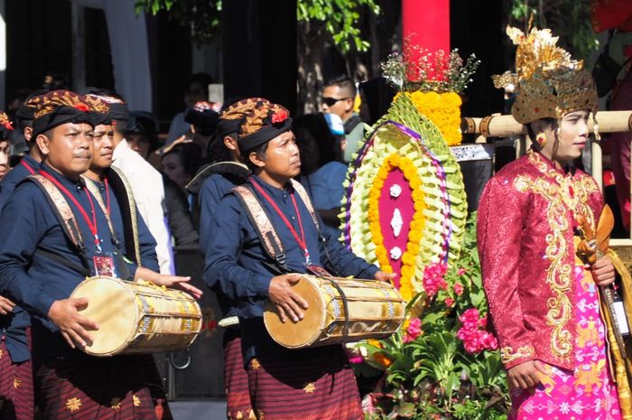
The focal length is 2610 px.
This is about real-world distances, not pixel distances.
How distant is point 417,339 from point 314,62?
1726 cm

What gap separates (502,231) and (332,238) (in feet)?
6.30

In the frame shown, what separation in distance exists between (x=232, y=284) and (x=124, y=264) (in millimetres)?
480

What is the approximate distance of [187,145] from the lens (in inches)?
769

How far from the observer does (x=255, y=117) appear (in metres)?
11.9

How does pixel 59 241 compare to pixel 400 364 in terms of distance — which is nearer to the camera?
pixel 59 241

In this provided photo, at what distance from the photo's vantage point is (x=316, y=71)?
32.1 meters

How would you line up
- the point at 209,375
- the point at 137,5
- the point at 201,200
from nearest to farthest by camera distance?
the point at 201,200 < the point at 209,375 < the point at 137,5

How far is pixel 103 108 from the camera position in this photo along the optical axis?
11.6 m

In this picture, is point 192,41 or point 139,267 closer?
point 139,267

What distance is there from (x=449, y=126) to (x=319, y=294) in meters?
5.13

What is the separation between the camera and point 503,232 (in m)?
10.3

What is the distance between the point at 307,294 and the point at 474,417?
11.7 ft

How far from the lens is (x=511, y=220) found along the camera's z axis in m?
10.3

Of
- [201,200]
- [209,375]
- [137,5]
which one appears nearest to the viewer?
[201,200]

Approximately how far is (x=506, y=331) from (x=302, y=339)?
1052 millimetres

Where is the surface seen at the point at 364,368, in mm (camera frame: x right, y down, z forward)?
(283, 925, 15265)

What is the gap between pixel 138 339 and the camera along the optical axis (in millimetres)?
10417

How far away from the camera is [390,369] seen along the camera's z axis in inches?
585

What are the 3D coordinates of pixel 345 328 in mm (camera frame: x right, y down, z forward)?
(124, 500, 11029)

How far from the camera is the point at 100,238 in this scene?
11.0 metres

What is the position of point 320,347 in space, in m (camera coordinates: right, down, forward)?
(0.02, 0.60, 11.49)

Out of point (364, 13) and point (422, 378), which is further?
point (364, 13)
